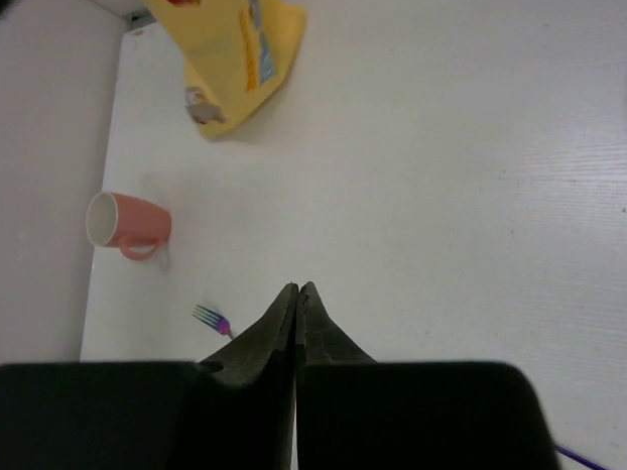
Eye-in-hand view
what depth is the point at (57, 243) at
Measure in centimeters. 72.9 centimeters.
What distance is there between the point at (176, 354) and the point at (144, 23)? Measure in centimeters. 61.6 centimeters.
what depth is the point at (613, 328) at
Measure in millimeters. 327 millimeters.
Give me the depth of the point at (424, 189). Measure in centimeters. 42.5 centimeters.
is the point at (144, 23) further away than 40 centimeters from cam Yes.
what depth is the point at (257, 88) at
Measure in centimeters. 52.8 centimeters.
